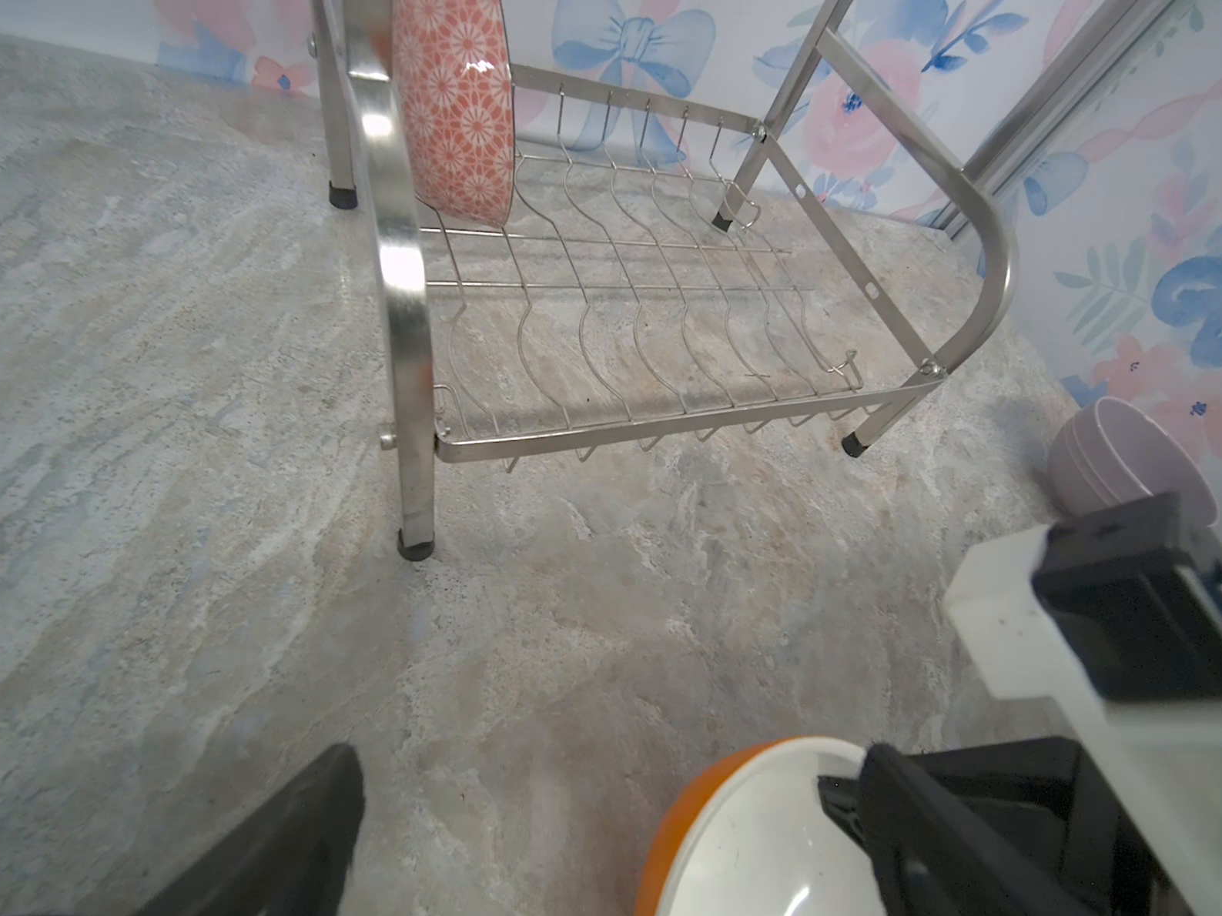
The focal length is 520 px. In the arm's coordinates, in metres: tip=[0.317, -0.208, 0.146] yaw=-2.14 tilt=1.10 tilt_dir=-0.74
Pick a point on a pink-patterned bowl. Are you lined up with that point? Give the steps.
Pink-patterned bowl: pixel (453, 113)
Going straight down, the gripper lands at: (497, 820)
Error right in the image ≈ -0.064 m
Error up in the image ≈ 0.228 m
Image right, in the arm's axes = (cos(yaw), sin(yaw)) = (cos(-2.14), sin(-2.14)) = (-0.539, -0.842)
Image up, in the arm's axes = (-sin(yaw), cos(yaw)) = (0.842, -0.539)
Move = error right × image right + error up × image up = -0.064 × (-0.539, -0.842) + 0.228 × (0.842, -0.539) = (0.226, -0.069) m
Goal = tip + move = (0.317, -0.208) + (0.226, -0.069) = (0.543, -0.277) m
Length of the move = √(0.226² + (-0.069)²) = 0.236 m
Lined up (within 0.02 m)? 0.236 ≥ 0.02, so no
